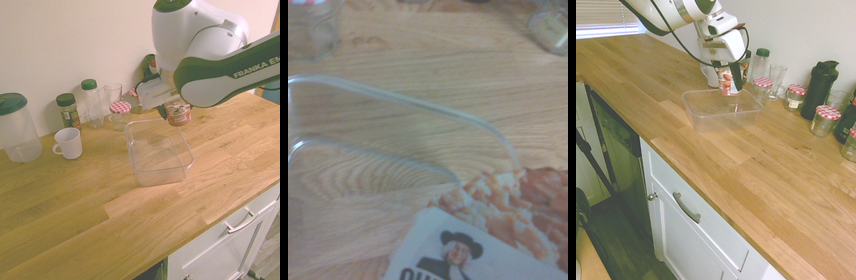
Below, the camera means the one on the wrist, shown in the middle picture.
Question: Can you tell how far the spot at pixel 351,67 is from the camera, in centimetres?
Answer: approx. 48.5 centimetres

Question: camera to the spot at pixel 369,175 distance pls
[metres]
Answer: approx. 0.417 metres

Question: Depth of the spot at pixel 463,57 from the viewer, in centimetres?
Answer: approx. 54.9 centimetres

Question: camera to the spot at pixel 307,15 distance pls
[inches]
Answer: approx. 16.1 inches

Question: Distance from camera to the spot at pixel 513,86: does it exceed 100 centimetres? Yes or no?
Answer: no

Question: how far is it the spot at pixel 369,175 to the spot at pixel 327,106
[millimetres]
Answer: approx. 95 millimetres

